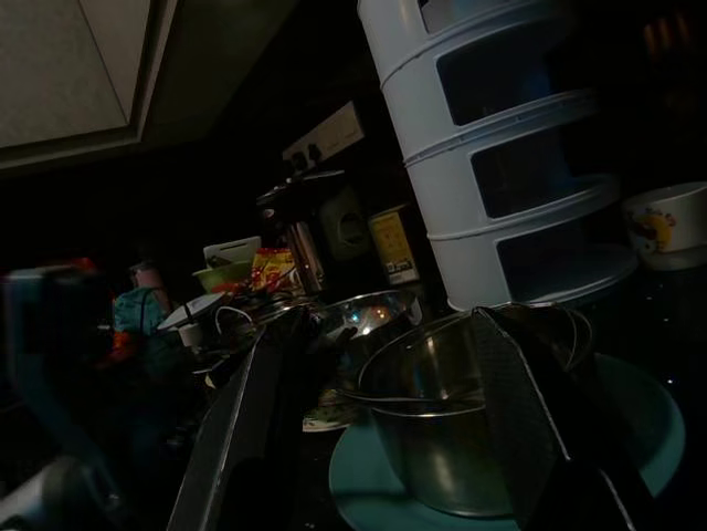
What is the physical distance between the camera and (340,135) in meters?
0.988

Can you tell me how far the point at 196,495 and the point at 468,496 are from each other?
205 mm

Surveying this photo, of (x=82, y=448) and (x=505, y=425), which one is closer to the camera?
(x=505, y=425)

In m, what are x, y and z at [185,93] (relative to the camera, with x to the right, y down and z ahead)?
(-0.387, -0.362, 1.042)

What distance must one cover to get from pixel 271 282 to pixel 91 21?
29.68 inches

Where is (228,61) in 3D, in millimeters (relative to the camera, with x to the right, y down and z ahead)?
(-262, -397, 950)

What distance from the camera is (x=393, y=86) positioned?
20.52 inches

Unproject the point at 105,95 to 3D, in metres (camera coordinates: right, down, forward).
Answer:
(-0.630, -0.393, 1.149)

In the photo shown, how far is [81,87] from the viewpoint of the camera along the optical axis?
1.129 meters

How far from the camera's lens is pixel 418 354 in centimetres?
33.3

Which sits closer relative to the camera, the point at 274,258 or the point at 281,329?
the point at 281,329

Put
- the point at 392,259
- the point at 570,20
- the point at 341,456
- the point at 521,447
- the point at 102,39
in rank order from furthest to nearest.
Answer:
the point at 102,39, the point at 392,259, the point at 570,20, the point at 341,456, the point at 521,447

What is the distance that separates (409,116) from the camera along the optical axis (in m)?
0.523

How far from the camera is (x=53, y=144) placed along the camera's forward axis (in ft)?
3.773

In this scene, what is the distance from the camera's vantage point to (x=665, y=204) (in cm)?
47.3

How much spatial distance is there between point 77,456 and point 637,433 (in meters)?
0.293

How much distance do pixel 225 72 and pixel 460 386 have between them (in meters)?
0.906

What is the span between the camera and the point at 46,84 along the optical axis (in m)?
1.100

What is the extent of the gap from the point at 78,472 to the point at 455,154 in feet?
1.405

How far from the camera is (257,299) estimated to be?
3.306 ft

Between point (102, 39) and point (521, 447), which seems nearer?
point (521, 447)

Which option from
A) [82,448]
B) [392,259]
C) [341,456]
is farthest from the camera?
[392,259]

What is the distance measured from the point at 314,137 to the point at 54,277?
0.891 metres
